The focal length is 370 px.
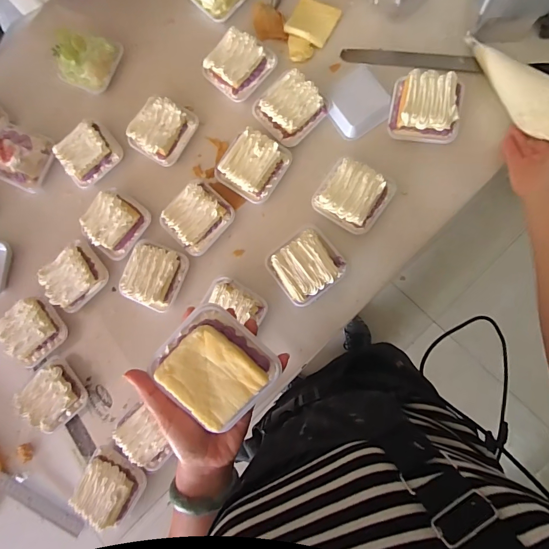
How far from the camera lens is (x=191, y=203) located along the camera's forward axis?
57.1cm

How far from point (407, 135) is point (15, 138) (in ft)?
2.069

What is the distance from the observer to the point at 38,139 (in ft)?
2.096

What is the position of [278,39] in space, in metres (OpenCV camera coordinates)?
(0.006, -0.386, 0.612)

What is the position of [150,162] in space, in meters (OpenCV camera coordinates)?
(-0.208, -0.188, 0.625)

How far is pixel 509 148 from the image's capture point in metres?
0.527

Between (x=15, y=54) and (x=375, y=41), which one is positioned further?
(x=15, y=54)

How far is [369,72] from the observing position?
572mm

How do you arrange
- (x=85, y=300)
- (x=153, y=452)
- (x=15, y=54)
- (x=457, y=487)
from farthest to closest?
(x=15, y=54) > (x=85, y=300) > (x=153, y=452) > (x=457, y=487)

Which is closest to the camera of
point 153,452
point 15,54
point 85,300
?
point 153,452

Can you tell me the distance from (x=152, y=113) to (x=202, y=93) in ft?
0.363

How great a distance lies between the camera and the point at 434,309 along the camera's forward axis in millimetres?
1532

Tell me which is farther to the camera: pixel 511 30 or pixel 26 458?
pixel 26 458

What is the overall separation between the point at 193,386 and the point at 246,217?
339mm

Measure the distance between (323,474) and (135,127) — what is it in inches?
21.86

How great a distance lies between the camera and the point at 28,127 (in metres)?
0.681

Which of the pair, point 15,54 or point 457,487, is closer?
point 457,487

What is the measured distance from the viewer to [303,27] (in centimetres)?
59.7

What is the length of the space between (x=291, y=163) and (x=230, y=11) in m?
0.287

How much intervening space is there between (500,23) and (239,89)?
41.3 centimetres

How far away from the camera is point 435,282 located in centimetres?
152.5

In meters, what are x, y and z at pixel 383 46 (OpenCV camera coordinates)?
(0.174, -0.365, 0.596)

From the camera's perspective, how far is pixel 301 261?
539 millimetres
